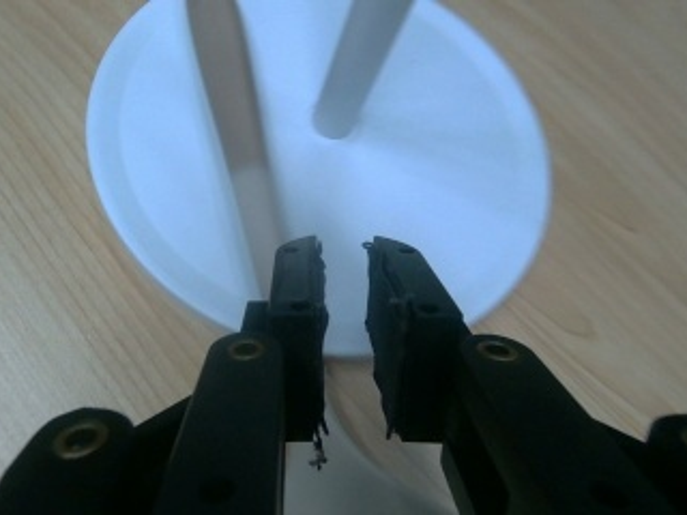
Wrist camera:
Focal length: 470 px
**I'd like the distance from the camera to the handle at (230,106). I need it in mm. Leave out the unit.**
202

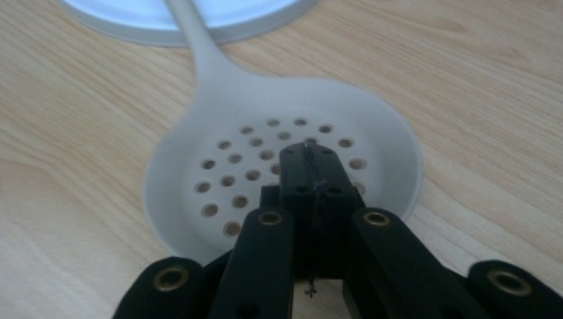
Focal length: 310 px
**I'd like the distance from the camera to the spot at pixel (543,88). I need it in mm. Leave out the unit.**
176

